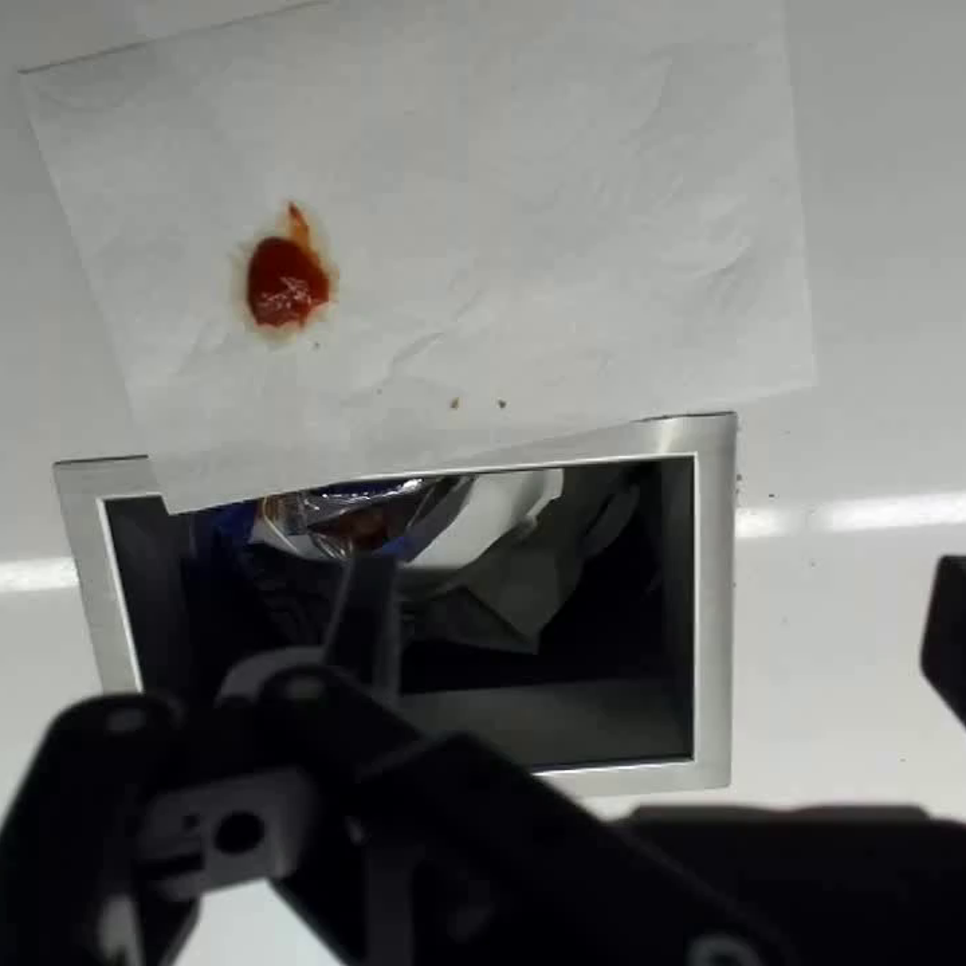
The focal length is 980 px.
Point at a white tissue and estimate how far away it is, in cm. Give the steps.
Position in the image: (530, 152)
Edges: (94, 288), (793, 153)
Apparent size = sqrt((793 - 94)**2 + (288 - 153)**2) = 712 px
Real size ~ 27.7 cm
Depth = focal length * real size / apparent size = 980 * 27.7 / 712 = 38.1 cm
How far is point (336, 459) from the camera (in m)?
0.418
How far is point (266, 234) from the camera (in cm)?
38.5
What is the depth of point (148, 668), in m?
0.461
